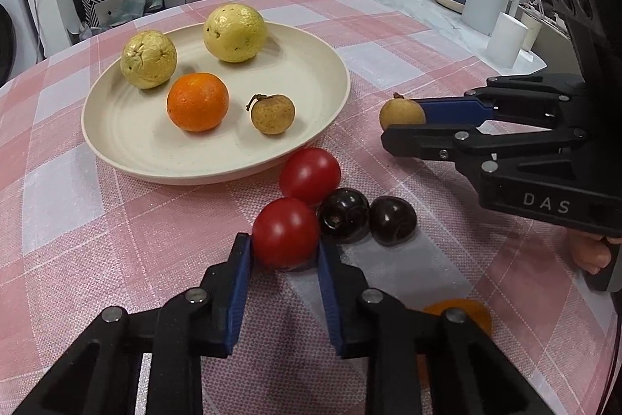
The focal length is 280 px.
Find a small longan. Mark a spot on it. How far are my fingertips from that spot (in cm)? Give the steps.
Where the fingertips would meet: pixel (283, 242), depth ~ 13.1 cm
Small longan: pixel (273, 113), depth ~ 17.8 cm
Forward = object depth - fingertip depth = 17.8 - 13.1 = 4.7 cm
Right of the fingertips ~ -0.7 cm
Down from the fingertips ~ -7.1 cm
Total distance = sqrt(forward**2 + right**2 + down**2) = sqrt(4.7**2 + (-0.7)**2 + (-7.1)**2) = 8.5 cm
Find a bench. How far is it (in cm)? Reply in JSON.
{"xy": [63, 248], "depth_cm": 13.3}
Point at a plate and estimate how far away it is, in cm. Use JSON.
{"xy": [132, 138], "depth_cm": 19.0}
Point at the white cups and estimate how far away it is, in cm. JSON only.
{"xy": [507, 37], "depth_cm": 50.0}
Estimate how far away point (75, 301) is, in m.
0.113
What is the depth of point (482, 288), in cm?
12.3
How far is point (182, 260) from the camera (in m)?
0.138
